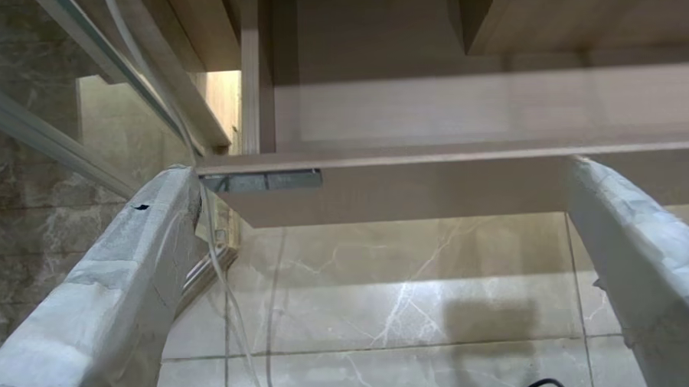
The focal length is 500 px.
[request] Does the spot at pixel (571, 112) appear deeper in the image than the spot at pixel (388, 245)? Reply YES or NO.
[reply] NO
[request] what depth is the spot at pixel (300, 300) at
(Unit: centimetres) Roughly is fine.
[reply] The depth of the spot at pixel (300, 300) is 86 cm.
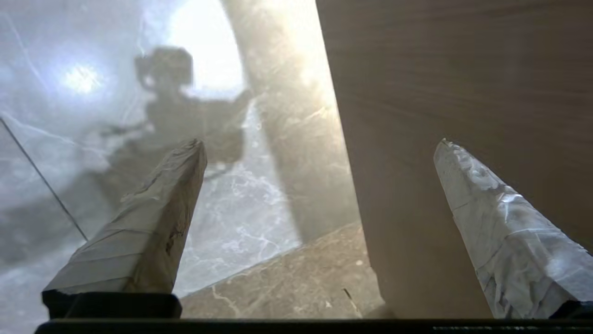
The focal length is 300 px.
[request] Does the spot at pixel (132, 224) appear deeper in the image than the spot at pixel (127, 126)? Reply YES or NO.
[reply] NO
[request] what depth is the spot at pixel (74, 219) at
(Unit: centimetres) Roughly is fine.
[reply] The depth of the spot at pixel (74, 219) is 48 cm.
